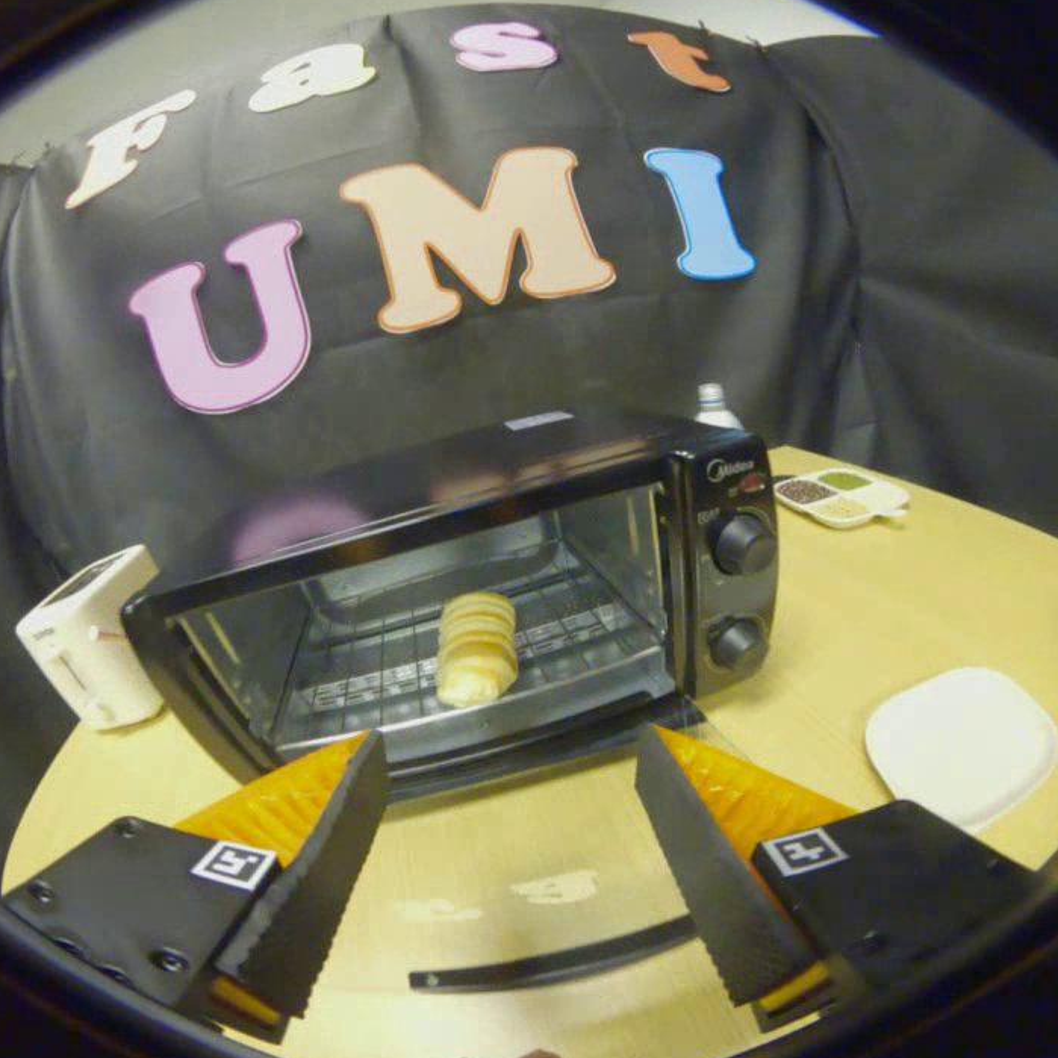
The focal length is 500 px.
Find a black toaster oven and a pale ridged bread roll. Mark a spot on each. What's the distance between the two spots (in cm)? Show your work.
Black toaster oven: pixel (586, 498), depth: about 20.5 cm
Pale ridged bread roll: pixel (479, 669), depth: about 24.3 cm
Offset in the image plane: about 10.6 cm
Depth offset = 24.3 - 20.5 = 3.8 cm
Total distance = sqrt(offset in the image plane^2 + depth offset^2) = sqrt(10.6^2 + 3.8^2) = 11.3 cm
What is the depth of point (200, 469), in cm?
65.2
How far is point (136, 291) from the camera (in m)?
0.507
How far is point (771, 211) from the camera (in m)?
0.604
